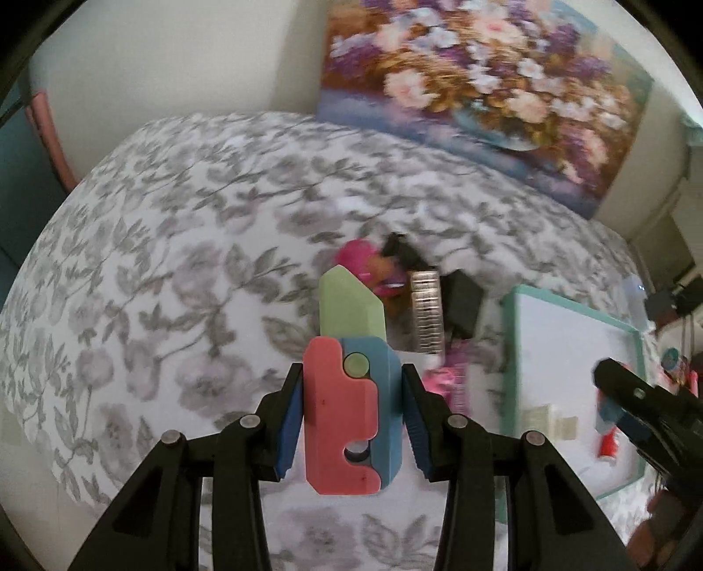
greater camera distance (the spot at column 249, row 384, the spot at column 322, row 186) ... the spot at column 322, row 186
more distant of the spot at column 501, row 208 / the spot at column 120, row 292 ... the spot at column 501, row 208
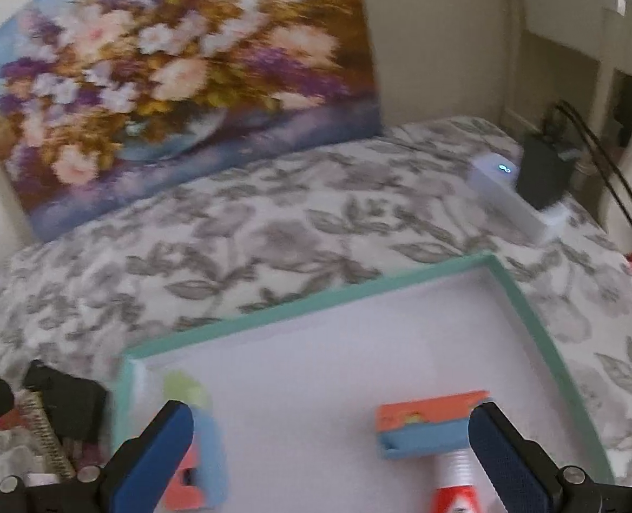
greater camera distance (the spot at column 599, row 263, the spot at column 264, row 27) ... the spot at column 264, row 27
more distant of the spot at column 83, row 219 / the spot at column 555, row 170 ... the spot at column 83, row 219
